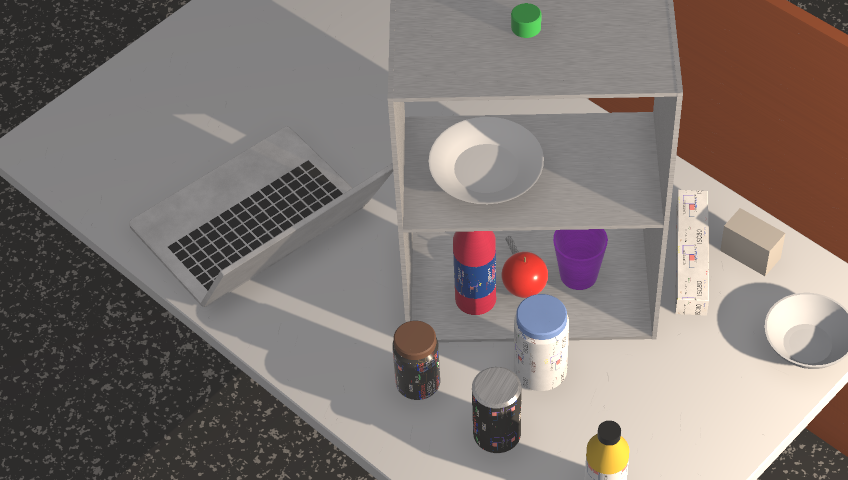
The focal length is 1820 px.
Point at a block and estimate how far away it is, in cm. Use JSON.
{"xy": [752, 242], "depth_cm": 263.4}
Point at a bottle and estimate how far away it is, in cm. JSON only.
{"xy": [475, 271], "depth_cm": 255.4}
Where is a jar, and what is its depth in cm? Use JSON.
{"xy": [416, 360], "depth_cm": 248.1}
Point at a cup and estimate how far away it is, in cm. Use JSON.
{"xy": [580, 256], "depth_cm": 268.0}
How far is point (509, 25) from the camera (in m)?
2.281
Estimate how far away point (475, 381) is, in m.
2.427
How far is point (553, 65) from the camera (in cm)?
223.6
